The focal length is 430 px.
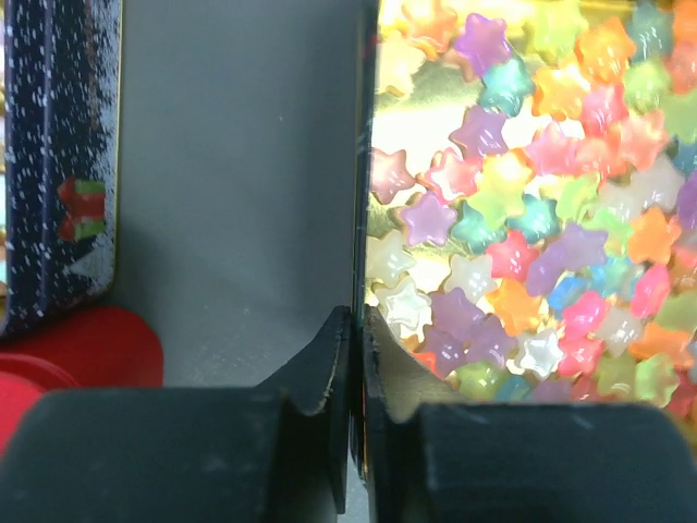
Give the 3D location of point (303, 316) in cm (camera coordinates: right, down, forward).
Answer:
(-2.1, 2.2, 17.4)

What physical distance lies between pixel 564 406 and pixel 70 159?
0.145 metres

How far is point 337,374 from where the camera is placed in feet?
0.286

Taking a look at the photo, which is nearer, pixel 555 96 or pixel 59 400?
pixel 59 400

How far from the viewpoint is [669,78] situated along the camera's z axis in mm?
158

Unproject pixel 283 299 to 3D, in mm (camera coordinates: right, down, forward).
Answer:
(-28, 15, 172)

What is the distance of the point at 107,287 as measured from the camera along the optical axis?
161 mm

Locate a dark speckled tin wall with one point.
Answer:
[54,163]

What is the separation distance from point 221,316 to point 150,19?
0.113 m

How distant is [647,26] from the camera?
15.5 centimetres

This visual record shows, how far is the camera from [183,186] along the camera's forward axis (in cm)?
16.2

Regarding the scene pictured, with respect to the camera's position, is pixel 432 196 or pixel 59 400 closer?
pixel 59 400

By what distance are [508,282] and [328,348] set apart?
0.301 ft

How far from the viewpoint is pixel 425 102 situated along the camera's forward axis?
15.6cm

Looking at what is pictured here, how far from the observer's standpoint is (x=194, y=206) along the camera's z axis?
164 millimetres

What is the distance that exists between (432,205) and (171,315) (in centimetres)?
11.2

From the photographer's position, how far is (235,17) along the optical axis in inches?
6.09
